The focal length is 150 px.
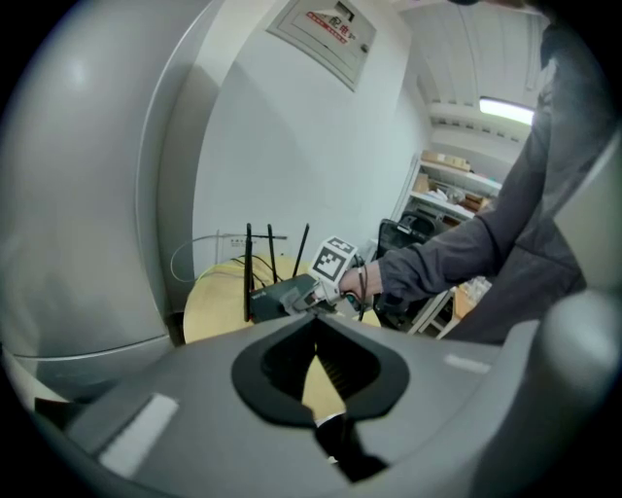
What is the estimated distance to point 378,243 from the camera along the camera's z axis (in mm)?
1185

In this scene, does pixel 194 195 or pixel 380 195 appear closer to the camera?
pixel 194 195

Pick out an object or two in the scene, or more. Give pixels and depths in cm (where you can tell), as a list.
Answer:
- bench (214, 302): 32.6 cm
- router (278, 297)

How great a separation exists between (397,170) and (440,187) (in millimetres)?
973

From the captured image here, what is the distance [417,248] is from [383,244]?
3.272 ft

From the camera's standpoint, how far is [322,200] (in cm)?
72.0

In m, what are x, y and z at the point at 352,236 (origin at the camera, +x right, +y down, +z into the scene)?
(0.287, -0.070, 1.058)

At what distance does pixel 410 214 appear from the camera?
838 millimetres

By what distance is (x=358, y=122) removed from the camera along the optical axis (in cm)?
60.8

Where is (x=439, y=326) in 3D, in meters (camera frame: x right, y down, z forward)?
(1.659, 1.054, 1.423)

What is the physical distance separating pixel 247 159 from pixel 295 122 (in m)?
0.23

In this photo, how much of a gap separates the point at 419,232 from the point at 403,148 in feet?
2.70

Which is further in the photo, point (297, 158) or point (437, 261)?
point (297, 158)

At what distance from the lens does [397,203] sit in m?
1.52

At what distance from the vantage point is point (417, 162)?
1.32m

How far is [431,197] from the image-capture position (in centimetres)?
128.5

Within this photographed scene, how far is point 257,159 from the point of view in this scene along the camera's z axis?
1.485 ft

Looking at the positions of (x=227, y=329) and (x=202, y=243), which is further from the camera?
(x=202, y=243)
